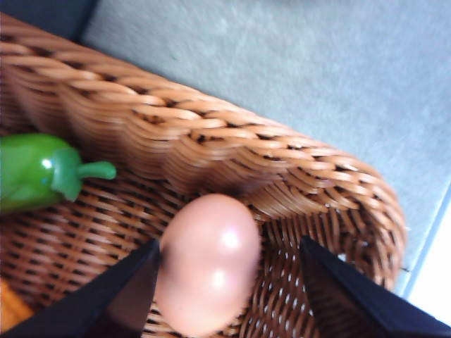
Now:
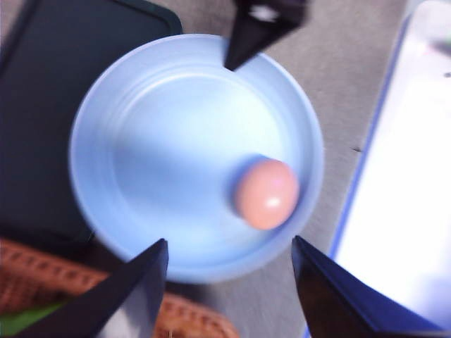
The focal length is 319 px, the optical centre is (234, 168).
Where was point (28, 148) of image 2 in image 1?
out of view
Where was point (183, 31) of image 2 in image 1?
out of view
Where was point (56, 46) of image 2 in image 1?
out of view
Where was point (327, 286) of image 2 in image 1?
on the gripper
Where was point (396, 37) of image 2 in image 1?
out of view
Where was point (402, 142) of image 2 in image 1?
out of view
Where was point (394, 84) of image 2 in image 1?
out of view
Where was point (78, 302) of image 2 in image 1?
on the gripper
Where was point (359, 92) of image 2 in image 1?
out of view
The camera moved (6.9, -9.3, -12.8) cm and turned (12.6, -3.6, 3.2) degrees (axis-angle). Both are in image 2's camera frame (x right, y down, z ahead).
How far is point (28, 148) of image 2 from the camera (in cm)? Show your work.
Same point in image 1: out of view, so can't triangulate
Depth ≈ 31.2 cm
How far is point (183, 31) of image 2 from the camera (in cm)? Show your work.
Same point in image 1: out of view, so can't triangulate
Depth ≈ 34.4 cm
